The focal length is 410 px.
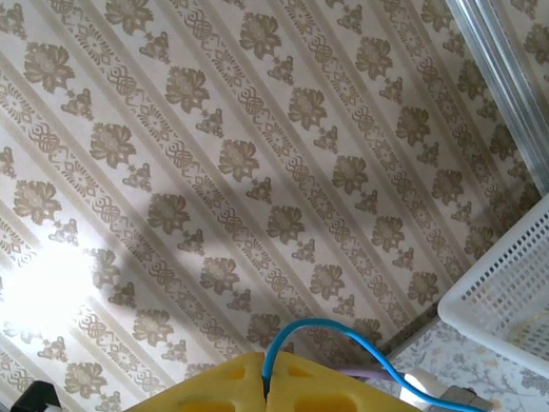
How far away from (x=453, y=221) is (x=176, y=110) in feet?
1.771

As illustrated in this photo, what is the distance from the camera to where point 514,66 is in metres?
0.716

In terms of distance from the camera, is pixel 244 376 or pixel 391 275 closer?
pixel 244 376

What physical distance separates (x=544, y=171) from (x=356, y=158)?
1.236ft

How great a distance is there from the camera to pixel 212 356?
710 millimetres

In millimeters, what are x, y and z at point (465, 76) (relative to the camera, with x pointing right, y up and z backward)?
(334, 227, -735)

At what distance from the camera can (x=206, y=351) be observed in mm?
705

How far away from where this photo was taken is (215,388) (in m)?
0.073

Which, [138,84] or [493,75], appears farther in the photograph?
[493,75]

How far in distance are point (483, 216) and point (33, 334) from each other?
82.0 cm

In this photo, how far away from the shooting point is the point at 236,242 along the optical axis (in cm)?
68.7

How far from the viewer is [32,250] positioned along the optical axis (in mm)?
611

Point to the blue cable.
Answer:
[354, 336]

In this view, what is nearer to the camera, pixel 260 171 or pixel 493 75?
pixel 260 171

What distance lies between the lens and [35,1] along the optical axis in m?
0.556

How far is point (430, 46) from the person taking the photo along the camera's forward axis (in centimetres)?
71.1

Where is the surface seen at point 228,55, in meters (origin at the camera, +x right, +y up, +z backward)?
(-0.072, 0.231, -0.635)

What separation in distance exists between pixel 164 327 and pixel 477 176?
62.7 cm
